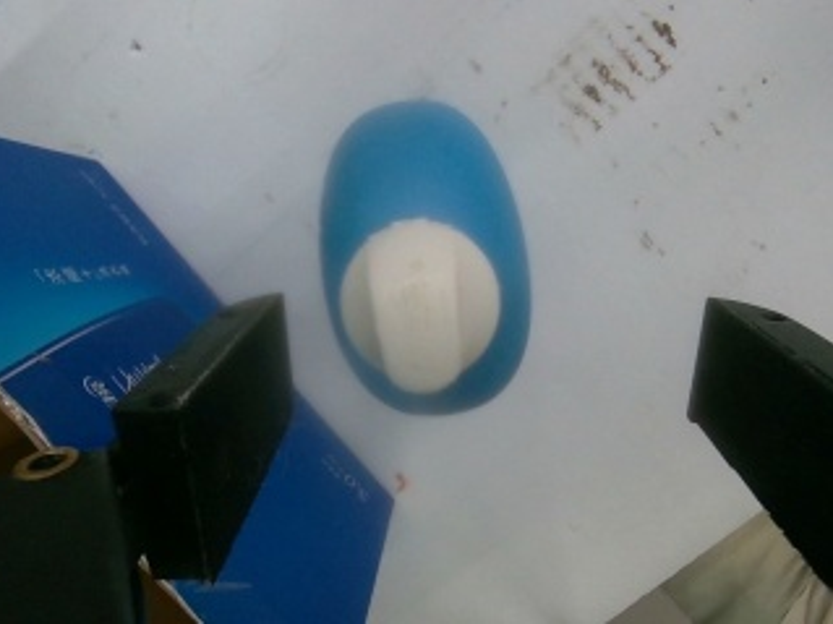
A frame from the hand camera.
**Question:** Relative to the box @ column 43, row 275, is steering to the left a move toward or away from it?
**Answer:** toward

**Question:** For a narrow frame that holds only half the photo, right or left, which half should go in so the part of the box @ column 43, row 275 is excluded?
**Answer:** right

